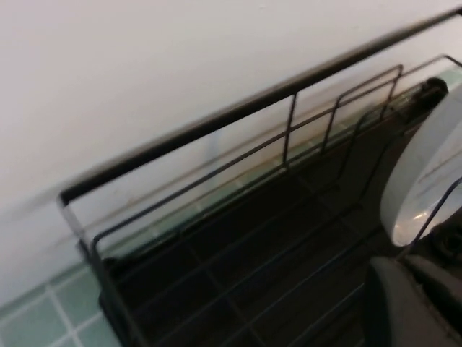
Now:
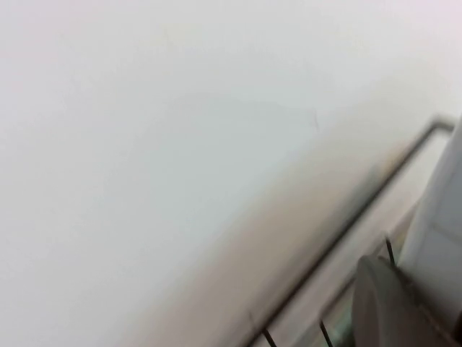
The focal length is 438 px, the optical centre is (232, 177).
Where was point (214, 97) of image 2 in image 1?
out of view
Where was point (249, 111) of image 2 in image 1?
out of view
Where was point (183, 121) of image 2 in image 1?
out of view
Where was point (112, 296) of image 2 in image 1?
[188, 13]
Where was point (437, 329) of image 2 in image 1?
on the gripper
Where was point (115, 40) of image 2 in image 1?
out of view
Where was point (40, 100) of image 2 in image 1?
out of view
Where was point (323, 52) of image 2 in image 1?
out of view
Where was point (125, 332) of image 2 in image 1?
[183, 56]
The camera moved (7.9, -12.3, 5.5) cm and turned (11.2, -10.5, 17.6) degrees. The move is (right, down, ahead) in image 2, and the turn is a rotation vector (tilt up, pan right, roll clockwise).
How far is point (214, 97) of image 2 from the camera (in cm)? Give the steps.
Match in image 1: out of view, so can't triangulate
Estimated depth: about 27.9 cm
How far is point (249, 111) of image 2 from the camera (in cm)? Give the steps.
Match in image 1: out of view, so can't triangulate
Estimated depth: about 29.8 cm
